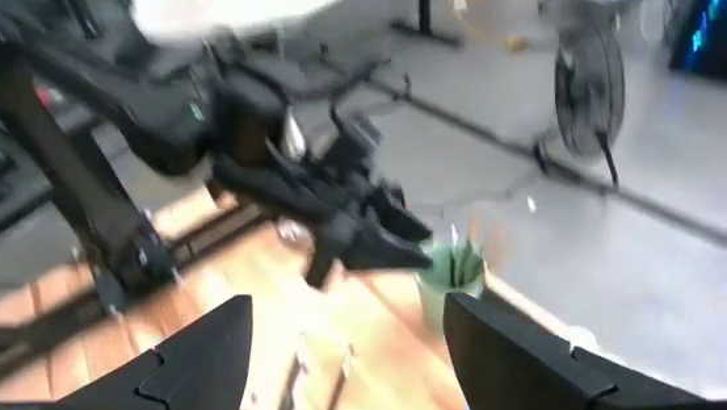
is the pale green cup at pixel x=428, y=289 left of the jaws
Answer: No
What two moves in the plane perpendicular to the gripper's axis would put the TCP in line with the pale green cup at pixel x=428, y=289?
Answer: 11.3 centimetres to the right and 16.9 centimetres down
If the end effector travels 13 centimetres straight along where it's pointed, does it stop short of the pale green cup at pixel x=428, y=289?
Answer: Yes
